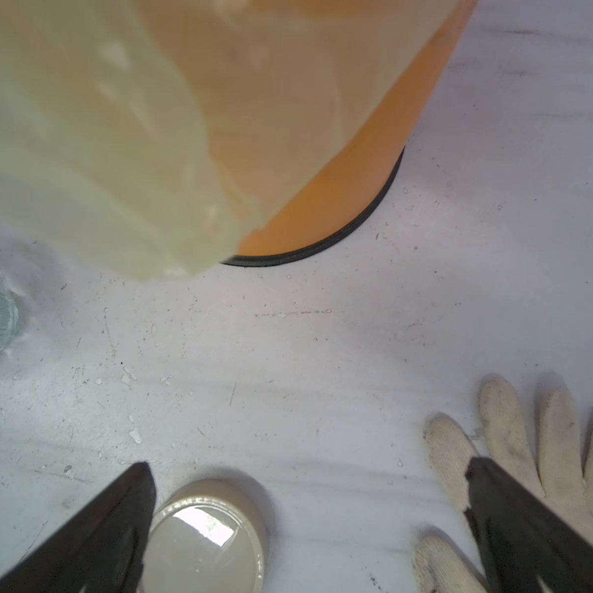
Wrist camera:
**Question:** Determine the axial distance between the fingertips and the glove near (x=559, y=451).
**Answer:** 9.2 cm

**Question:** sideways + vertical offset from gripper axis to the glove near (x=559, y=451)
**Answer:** 16.5 cm right, 10.0 cm down

